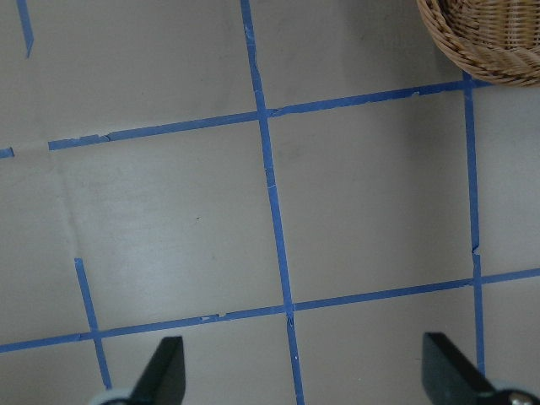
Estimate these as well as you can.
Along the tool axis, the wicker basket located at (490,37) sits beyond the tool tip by 28.5 centimeters.
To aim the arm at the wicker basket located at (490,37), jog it 22.1 centimeters right and 20.9 centimeters up.
